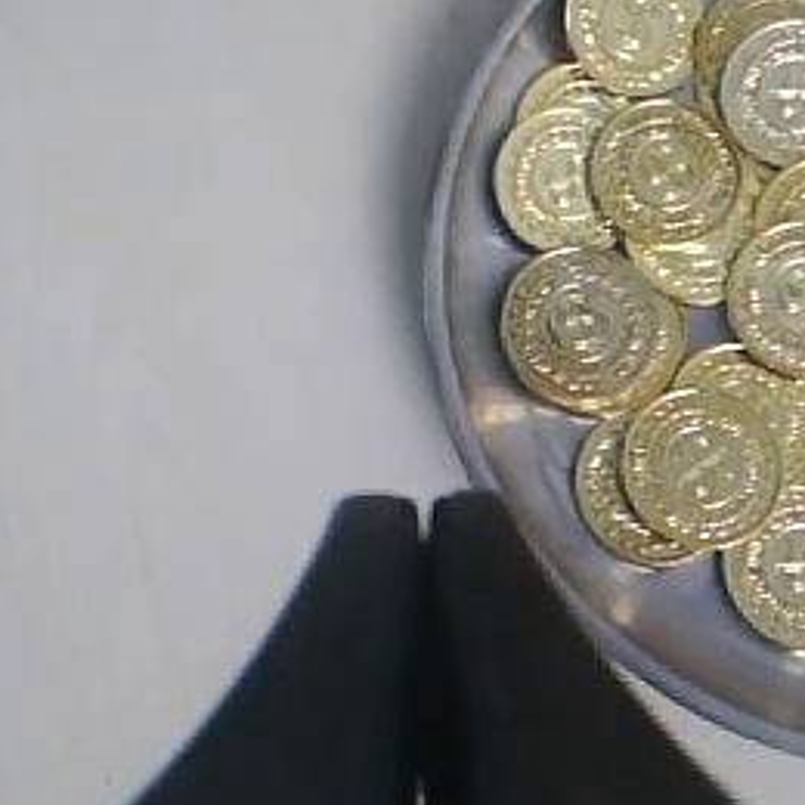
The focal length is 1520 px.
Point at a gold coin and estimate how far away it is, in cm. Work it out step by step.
Position in the image: (636, 1)
Edge pixels: (568, 21), (698, 21)
Apparent size = 698 − 568 = 130 px
Actual size ≈ 3.0 cm
Distance from the camera = focal length × actual size / apparent size = 1520 × 3.0 / 130 = 35.1 cm
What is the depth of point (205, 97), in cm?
36.5
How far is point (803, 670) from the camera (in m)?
0.322
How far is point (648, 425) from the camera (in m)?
0.332
